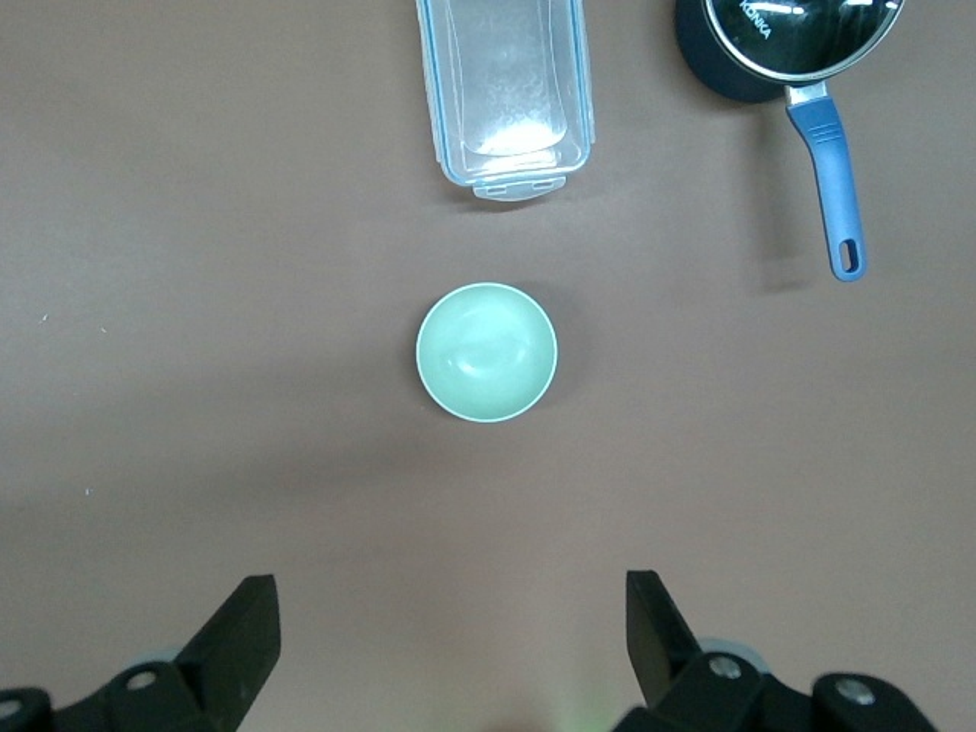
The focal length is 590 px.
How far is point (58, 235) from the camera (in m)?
0.581
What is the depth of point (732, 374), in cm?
61.9
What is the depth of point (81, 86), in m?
0.558
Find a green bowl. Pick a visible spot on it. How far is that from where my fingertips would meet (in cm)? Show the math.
Where the fingertips would meet: at (452, 583), depth: about 16.4 cm
Green bowl: at (485, 342), depth: about 60.8 cm
Forward = object depth - fingertip depth = 60.8 - 16.4 = 44.4 cm
Right of the fingertips: about 0.4 cm
Down from the fingertips: about -8.6 cm
Straight-line distance = sqrt(forward^2 + right^2 + down^2) = sqrt(44.4^2 + 0.4^2 + (-8.6)^2) = 45.2 cm
